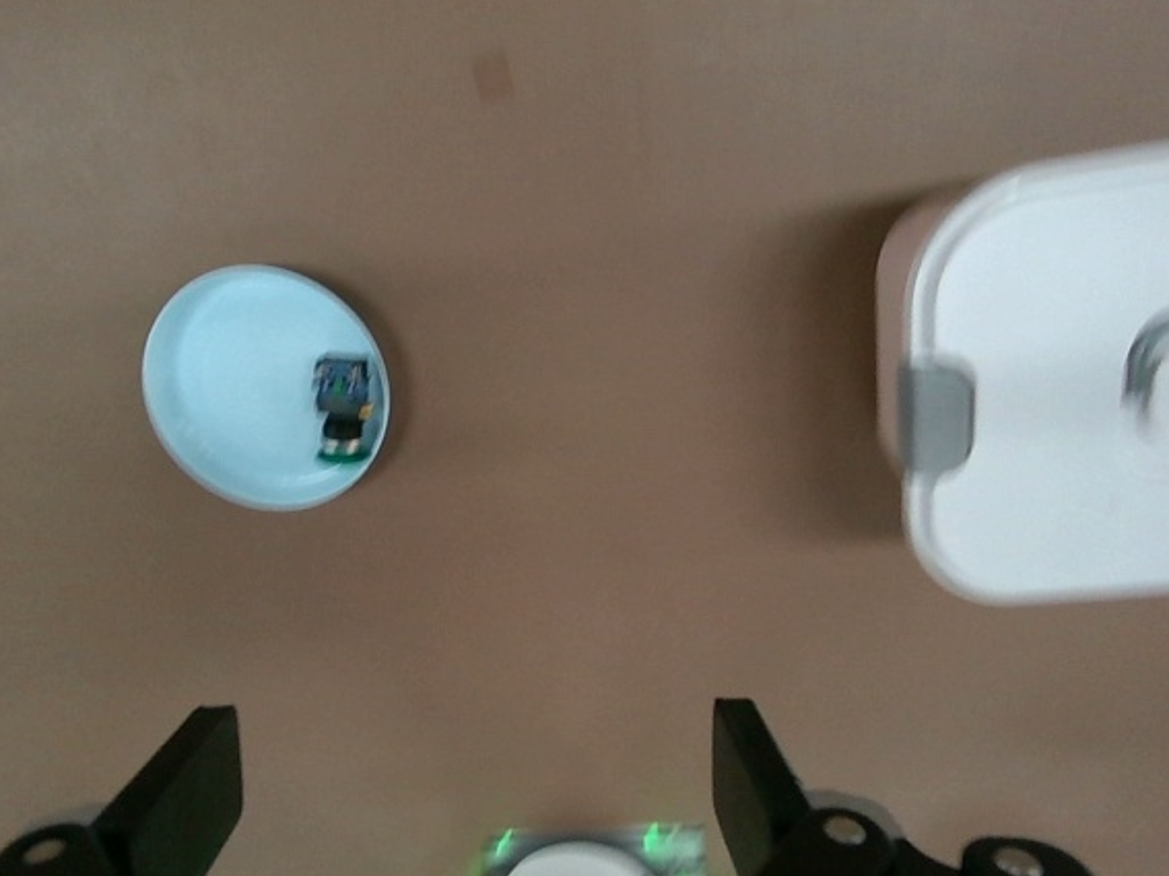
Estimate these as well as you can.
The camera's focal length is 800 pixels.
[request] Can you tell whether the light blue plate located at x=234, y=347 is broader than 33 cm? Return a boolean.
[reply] false
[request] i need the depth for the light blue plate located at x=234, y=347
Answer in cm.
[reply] 59.4
